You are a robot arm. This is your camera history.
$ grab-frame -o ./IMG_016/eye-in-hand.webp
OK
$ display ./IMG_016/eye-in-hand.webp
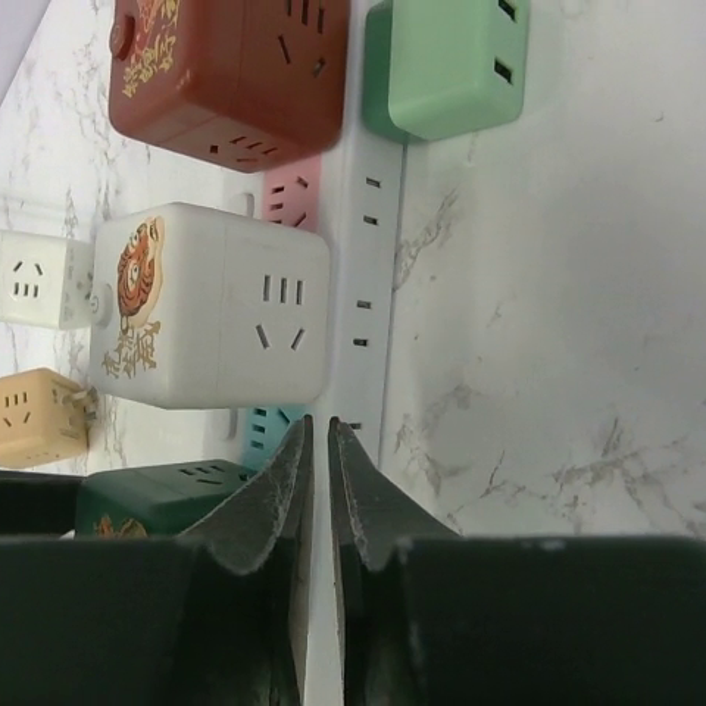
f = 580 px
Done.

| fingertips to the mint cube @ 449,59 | 11.0 cm |
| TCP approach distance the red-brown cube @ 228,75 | 7.8 cm |
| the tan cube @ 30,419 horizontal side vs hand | Left |
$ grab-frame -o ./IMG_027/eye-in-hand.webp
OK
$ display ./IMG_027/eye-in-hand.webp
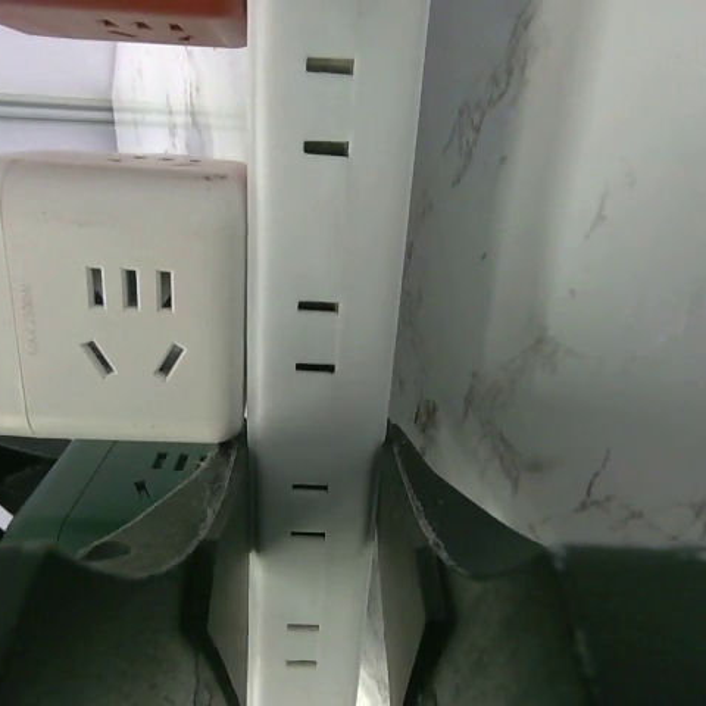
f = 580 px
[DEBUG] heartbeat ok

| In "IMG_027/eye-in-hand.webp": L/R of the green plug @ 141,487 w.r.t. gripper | Left |
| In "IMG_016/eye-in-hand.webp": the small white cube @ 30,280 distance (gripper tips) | 29.6 cm |
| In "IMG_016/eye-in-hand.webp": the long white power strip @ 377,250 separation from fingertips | 7.8 cm |
